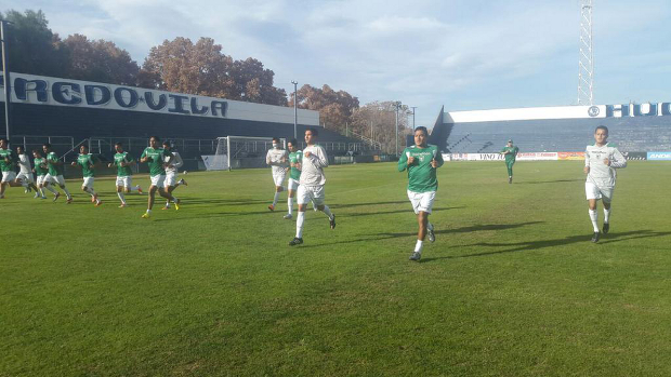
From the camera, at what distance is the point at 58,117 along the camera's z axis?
4072cm

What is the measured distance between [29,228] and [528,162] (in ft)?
178

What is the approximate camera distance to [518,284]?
6.10 metres

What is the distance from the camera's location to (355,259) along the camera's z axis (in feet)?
24.8

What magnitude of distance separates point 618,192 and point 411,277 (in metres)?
15.1

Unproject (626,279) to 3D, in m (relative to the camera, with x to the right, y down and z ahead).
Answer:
(3.58, 1.12, 6.32)

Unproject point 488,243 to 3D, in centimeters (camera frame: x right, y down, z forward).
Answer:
(264, 95, 883)

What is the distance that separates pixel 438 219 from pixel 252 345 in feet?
26.9

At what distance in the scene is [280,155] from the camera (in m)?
13.4

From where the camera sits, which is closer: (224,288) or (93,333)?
(93,333)

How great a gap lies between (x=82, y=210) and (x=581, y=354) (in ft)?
45.4

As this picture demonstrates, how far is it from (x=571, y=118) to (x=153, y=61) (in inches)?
2374

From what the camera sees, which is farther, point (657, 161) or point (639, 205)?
point (657, 161)

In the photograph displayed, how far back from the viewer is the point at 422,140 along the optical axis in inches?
305

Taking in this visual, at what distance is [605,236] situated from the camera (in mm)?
9438

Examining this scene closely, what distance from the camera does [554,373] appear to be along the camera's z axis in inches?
147

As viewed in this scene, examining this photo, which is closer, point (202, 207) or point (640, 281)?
point (640, 281)

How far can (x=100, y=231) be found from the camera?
34.3 feet

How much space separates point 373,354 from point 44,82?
43400mm

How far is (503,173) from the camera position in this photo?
32750 millimetres

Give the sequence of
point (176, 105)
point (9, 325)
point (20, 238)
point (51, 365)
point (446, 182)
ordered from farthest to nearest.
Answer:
point (176, 105) → point (446, 182) → point (20, 238) → point (9, 325) → point (51, 365)

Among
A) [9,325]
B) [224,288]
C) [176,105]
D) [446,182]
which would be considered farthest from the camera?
[176,105]

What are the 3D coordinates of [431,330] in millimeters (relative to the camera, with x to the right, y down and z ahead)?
(854, 1264, 4566)
